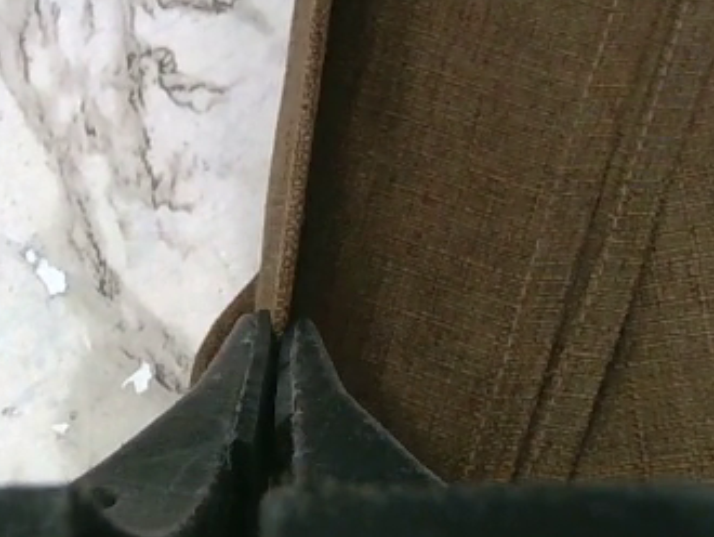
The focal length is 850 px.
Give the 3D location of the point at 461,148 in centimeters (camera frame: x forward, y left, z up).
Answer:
(17.7, -2.2, 2.5)

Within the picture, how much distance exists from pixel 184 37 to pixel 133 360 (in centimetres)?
8.8

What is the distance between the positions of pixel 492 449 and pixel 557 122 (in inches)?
2.62

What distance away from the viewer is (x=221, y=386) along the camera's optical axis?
108mm

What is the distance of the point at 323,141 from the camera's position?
7.22 inches

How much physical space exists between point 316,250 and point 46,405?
95 millimetres

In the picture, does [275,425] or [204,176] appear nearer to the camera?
[275,425]

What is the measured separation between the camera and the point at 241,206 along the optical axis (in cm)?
21.2

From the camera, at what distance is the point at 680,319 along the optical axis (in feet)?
0.529

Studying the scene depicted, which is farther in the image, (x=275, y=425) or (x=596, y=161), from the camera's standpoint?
(x=596, y=161)

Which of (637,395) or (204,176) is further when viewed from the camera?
(204,176)

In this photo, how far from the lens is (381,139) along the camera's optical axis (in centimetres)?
18.1

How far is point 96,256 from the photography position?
22.6 cm

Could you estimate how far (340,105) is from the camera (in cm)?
18.3

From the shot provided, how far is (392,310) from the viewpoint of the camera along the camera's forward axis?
176 mm

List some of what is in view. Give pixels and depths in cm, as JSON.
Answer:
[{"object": "napkin", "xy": [593, 94], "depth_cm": 17.1}]

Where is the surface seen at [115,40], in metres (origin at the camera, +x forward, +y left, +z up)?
(0.237, 0.069, 0.065)

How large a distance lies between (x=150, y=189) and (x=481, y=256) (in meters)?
0.096
